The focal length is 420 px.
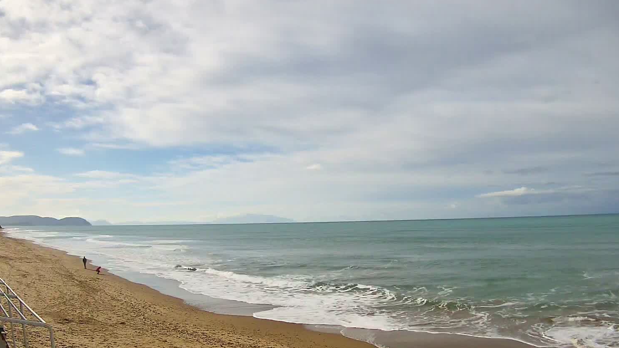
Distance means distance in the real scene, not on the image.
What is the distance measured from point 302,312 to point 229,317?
2.83 meters

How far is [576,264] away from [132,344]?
3053 centimetres

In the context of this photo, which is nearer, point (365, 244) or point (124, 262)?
point (124, 262)

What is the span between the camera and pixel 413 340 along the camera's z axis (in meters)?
12.6

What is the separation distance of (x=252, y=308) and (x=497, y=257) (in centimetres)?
2677

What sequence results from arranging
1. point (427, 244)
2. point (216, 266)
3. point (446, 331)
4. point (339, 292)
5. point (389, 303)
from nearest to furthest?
point (446, 331)
point (389, 303)
point (339, 292)
point (216, 266)
point (427, 244)

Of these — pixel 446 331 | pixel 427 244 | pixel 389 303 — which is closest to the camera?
pixel 446 331

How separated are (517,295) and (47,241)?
250 ft

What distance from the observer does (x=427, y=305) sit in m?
17.5

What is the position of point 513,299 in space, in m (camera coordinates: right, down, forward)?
(9.07, 5.61, 18.05)

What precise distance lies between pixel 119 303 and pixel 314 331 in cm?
895

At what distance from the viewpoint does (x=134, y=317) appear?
15.4 metres

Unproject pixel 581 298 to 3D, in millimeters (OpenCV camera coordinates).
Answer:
(11979, 5513, 17651)

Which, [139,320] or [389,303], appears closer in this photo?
[139,320]

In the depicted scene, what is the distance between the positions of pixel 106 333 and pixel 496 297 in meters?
15.7

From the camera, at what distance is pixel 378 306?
58.0ft

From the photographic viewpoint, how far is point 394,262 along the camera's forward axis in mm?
34503

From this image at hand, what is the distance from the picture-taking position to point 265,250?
5253cm

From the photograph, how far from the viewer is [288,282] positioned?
25211 millimetres

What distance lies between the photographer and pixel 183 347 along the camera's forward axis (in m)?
11.6

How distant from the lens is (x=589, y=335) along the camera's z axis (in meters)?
12.3

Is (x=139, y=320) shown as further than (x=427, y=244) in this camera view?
No

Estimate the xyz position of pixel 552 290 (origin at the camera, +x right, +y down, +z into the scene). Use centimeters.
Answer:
(1206, 578, 2003)
